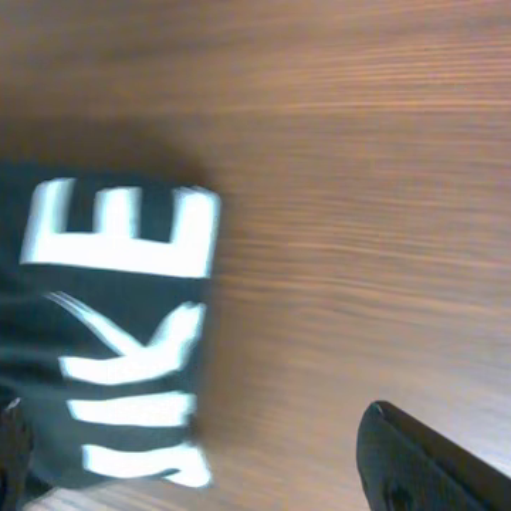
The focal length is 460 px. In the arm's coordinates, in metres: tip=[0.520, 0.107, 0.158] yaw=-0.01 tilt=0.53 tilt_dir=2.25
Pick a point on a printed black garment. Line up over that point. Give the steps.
Printed black garment: at (47, 260)
Spot straight below the gripper: (300, 311)
Offset right in the image ≈ -0.103 m
Offset up in the image ≈ 0.028 m
Image right, in the arm's axes = (cos(yaw), sin(yaw)) = (cos(-0.01), sin(-0.01)) = (1.000, -0.010)
Image up, in the arm's axes = (-sin(yaw), cos(yaw)) = (0.010, 1.000)
Move = offset right × image right + offset up × image up = -0.103 × (1.000, -0.010) + 0.028 × (0.010, 1.000) = (-0.103, 0.029) m
Target = tip + move = (0.520, 0.107) + (-0.103, 0.029) = (0.417, 0.136) m
Distance to move = √((-0.103)² + 0.029²) = 0.107 m
Already lined up (within 0.02 m)? 0.107 ≥ 0.02, so no
